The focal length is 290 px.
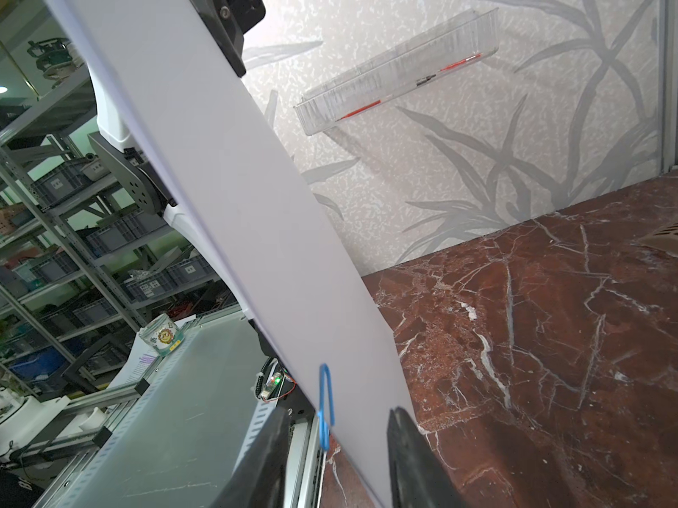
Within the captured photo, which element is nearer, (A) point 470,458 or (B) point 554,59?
(A) point 470,458

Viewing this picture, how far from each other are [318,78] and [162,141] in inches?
25.02

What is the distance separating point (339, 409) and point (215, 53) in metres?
0.174

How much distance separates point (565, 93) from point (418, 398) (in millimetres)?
621

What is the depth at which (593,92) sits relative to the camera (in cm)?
56.8

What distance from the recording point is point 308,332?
0.369ft

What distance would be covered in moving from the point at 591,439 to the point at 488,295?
0.761 feet

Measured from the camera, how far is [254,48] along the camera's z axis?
611 millimetres

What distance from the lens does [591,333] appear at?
357 mm

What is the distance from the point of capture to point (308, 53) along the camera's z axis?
60.2 centimetres

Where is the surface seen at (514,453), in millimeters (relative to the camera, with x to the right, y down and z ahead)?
(177, 187, 289)

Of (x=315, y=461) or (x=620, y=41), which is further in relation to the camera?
(x=620, y=41)

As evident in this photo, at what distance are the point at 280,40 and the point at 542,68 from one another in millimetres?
526

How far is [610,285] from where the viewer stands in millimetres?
402

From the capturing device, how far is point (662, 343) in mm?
315

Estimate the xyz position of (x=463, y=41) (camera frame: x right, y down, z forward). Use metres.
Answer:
(0.241, -0.383, 0.558)

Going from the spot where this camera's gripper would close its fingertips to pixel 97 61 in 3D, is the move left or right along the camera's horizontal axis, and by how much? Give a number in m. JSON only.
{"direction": "left", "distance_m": 0.053}

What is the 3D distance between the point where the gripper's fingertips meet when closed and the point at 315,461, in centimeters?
34.3

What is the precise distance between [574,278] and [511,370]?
0.190 m

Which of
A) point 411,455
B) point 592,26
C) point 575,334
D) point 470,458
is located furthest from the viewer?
point 592,26

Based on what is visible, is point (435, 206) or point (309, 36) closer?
point (309, 36)

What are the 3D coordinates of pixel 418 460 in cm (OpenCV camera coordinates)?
(1.9, 4.7, 7.0)

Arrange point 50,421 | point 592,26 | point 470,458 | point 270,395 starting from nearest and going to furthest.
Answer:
point 470,458 < point 270,395 < point 592,26 < point 50,421

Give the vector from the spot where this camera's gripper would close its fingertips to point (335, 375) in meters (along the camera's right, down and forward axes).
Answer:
(-0.001, -0.004, 0.024)

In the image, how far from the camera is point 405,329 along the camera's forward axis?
500 millimetres

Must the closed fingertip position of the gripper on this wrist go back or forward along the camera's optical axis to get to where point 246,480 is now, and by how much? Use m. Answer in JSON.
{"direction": "back", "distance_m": 0.031}

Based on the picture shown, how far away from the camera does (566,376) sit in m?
0.328
